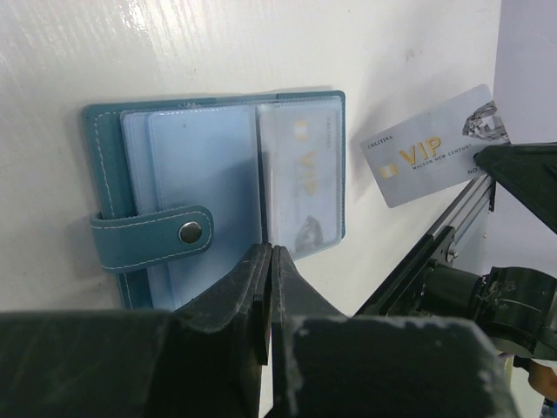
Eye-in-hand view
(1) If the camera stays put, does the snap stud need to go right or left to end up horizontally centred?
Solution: right
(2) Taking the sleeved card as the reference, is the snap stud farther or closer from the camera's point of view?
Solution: closer
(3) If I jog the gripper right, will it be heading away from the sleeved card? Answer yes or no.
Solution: no
